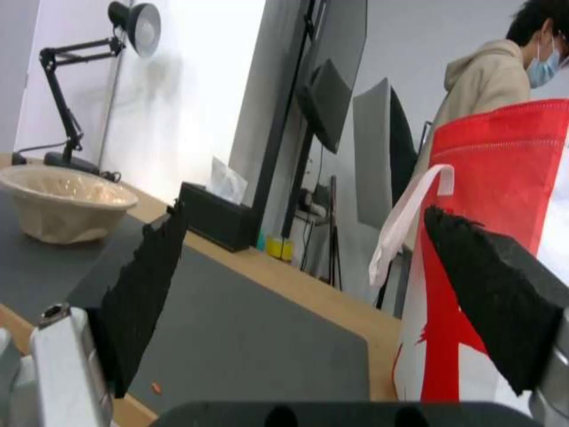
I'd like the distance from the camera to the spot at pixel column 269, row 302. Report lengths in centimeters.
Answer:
The camera is 57.3 cm from the spot at pixel column 269, row 302.
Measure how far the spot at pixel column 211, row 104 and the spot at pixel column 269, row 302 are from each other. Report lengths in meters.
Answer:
roughly 0.651 m
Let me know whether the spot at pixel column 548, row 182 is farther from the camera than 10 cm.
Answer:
yes
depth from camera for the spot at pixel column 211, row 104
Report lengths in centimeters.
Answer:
The depth is 100.9 cm.
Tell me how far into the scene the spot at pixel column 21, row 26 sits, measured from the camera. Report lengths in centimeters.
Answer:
Close to 110.8 cm.
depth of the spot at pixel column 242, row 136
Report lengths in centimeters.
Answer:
I'd say 103.8 cm.
